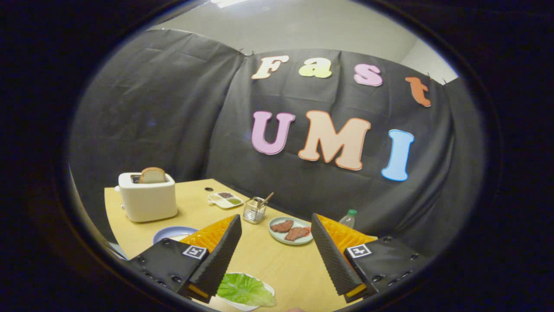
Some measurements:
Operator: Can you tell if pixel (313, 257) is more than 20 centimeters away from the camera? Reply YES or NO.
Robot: YES.
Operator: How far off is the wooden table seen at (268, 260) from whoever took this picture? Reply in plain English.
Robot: Close to 34.1 centimeters.
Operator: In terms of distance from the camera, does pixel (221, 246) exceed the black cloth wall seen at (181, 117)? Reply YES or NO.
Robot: NO.
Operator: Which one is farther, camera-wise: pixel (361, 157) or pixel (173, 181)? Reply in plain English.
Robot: The farther one is pixel (361, 157).
